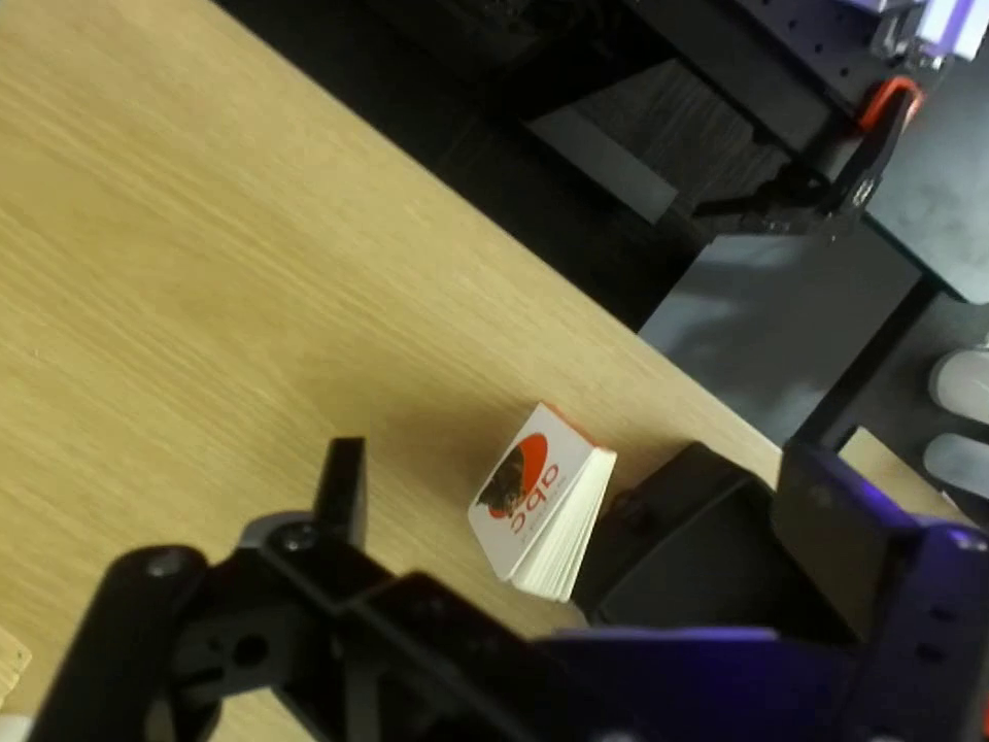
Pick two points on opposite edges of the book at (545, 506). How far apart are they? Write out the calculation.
Real size ≈ 9.1 cm
Edges: (502, 580), (587, 437)
Size in pixels = √((587 − 502)² + (580 − 437)²) = 166 px
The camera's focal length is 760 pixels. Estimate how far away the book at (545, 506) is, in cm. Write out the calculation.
Distance from the camera = focal length × real size / size in pixels = 760 × 9.1 / 166 = 41.7 cm
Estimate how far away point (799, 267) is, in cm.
103.9
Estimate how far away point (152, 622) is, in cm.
9.5
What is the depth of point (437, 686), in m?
0.081
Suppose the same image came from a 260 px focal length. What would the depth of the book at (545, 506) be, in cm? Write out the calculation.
Distance from the camera = focal length × real size / size in pixels = 260 × 9.1 / 166 = 14.3 cm
